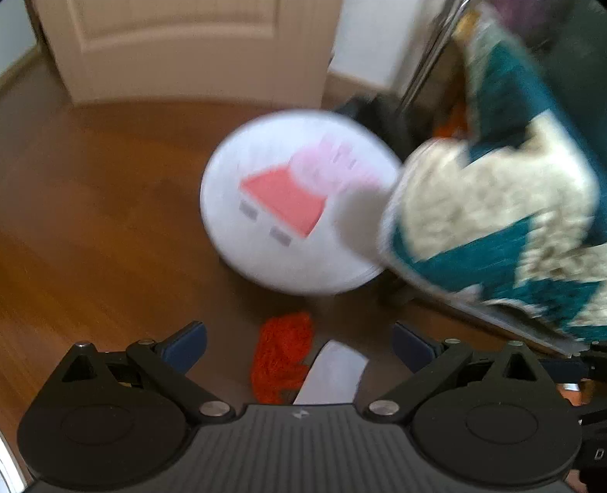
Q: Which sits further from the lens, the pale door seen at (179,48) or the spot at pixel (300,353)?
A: The pale door seen at (179,48) is deeper.
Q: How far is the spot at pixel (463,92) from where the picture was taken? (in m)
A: It's 0.547 metres away.
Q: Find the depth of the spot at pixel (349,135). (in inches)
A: 15.6 inches or so.
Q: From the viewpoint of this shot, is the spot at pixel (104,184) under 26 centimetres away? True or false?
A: false
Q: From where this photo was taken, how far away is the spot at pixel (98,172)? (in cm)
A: It's roughly 51.7 centimetres from the lens.
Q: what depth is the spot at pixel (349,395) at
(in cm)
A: 39.3 centimetres from the camera.
